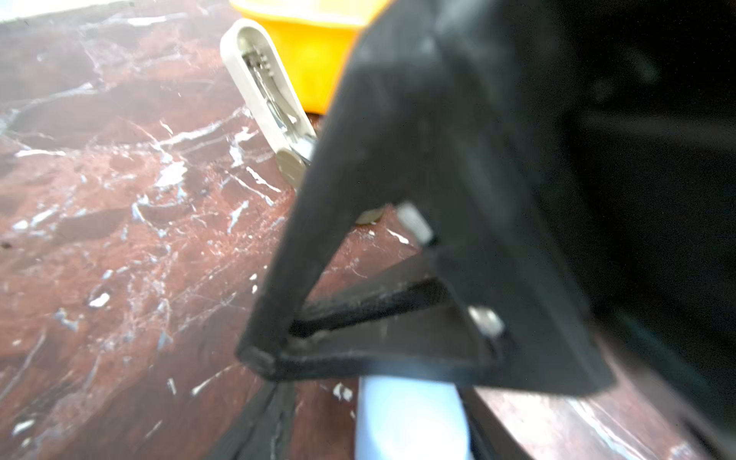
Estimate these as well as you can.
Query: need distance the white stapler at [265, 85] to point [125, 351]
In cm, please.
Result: 12.7 cm
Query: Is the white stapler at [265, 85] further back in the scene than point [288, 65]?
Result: no
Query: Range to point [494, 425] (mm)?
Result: 64 mm
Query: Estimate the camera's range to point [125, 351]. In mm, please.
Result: 103 mm
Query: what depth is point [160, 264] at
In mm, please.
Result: 126 mm
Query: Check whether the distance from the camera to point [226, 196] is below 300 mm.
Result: yes
